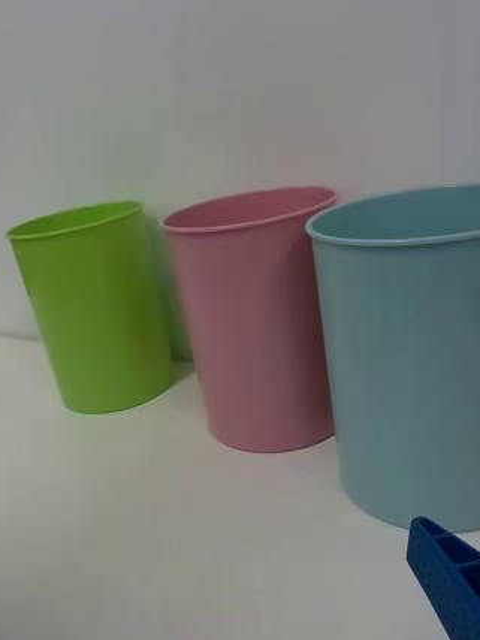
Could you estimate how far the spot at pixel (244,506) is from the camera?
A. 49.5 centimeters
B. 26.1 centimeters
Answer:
A
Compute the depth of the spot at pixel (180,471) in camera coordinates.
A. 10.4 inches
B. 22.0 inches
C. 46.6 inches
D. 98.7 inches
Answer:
B
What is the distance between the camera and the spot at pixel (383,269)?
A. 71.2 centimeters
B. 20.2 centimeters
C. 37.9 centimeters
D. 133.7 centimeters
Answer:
C
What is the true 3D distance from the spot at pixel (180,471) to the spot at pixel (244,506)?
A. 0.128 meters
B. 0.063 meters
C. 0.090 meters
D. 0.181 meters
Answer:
C
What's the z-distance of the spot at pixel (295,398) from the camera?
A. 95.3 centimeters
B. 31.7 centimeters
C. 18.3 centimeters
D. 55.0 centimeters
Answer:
D
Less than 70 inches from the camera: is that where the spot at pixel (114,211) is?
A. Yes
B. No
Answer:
A
